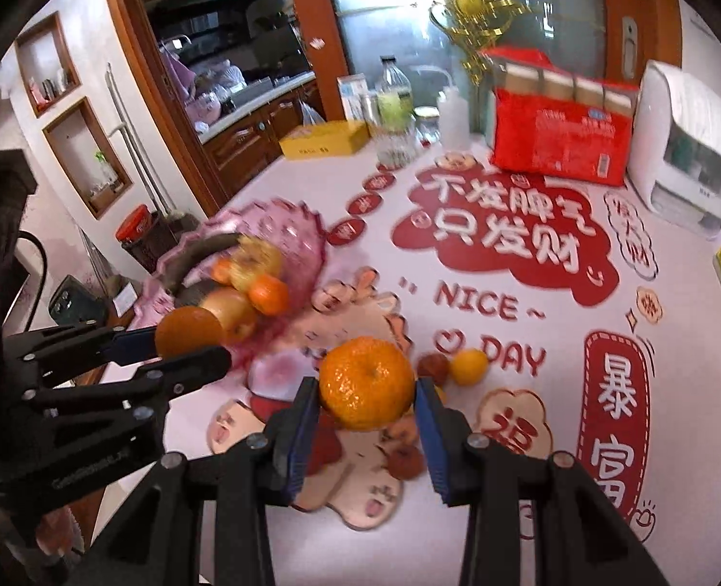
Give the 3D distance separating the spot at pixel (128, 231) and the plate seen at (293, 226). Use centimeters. Roughly 115.4 centimeters.
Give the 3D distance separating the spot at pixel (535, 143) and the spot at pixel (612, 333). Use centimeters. Roughly 33.3 centimeters.
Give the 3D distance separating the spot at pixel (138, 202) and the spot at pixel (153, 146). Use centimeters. Roughly 33.9 centimeters.
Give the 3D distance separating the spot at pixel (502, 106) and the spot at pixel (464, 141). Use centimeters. Roughly 14.6 centimeters.
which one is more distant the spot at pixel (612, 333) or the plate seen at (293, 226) The plate seen at (293, 226).
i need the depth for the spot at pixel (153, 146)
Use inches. Roughly 39.2 inches.
